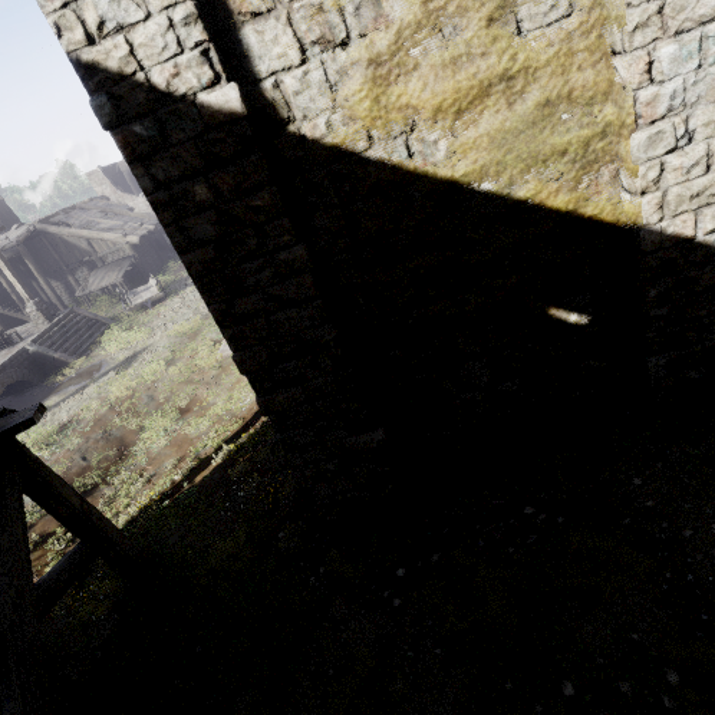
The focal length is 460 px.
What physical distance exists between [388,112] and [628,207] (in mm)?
2682

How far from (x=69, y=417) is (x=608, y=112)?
17.1 m

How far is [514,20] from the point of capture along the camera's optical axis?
4.01 metres

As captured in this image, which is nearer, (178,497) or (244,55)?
(244,55)

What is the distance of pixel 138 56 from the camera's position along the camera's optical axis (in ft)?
12.8

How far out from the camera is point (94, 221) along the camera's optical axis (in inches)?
1194

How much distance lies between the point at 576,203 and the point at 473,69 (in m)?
1.78

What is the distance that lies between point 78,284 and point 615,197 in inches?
1314

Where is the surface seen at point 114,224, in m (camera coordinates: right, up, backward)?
(-16.67, 9.13, -30.40)

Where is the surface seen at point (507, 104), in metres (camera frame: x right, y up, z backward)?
(1.46, 2.49, -4.34)

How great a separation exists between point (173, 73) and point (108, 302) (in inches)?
1042

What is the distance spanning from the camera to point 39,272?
27558 millimetres

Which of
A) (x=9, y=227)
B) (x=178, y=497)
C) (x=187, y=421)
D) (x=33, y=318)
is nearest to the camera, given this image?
(x=178, y=497)

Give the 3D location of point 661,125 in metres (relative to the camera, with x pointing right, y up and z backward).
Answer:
(2.84, 2.18, -4.20)

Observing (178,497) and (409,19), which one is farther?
(178,497)

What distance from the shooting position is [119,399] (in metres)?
15.3

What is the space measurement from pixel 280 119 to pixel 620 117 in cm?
329

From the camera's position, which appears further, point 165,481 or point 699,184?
point 165,481

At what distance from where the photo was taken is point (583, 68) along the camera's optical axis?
4.19 meters

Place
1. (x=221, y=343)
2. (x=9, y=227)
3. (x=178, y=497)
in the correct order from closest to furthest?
(x=178, y=497) → (x=221, y=343) → (x=9, y=227)

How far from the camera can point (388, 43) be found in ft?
13.3

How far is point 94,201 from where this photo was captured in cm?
3389

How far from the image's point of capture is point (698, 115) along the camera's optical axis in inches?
164
